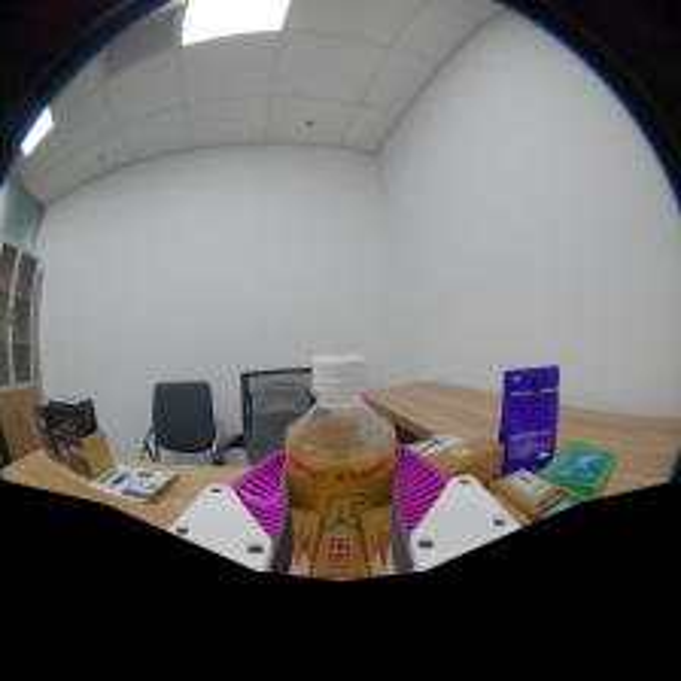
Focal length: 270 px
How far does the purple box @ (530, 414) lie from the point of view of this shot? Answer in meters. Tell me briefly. Measured from the camera, the purple box @ (530, 414) is 0.365 meters away.
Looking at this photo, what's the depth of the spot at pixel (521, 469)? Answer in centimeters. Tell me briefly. The distance between the lens and the spot at pixel (521, 469) is 32.2 centimeters.
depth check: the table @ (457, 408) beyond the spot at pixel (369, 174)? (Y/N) N
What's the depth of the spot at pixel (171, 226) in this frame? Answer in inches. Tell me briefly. Looking through the camera, the spot at pixel (171, 226) is about 54.7 inches away.
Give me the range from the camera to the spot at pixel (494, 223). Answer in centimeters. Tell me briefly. The range from the camera to the spot at pixel (494, 223) is 84.7 centimeters.
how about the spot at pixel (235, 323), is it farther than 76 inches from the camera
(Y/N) N
